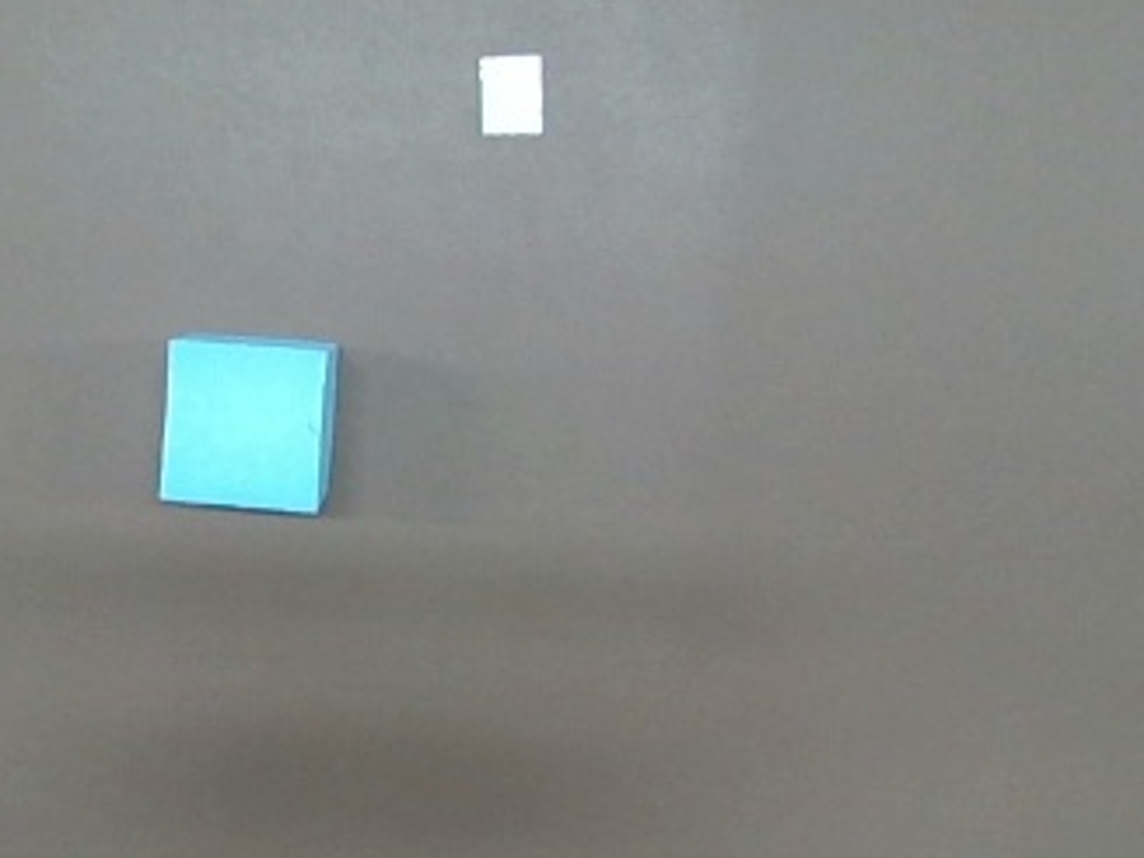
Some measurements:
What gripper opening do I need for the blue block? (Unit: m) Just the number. 0.064
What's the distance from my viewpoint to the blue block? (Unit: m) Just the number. 0.513
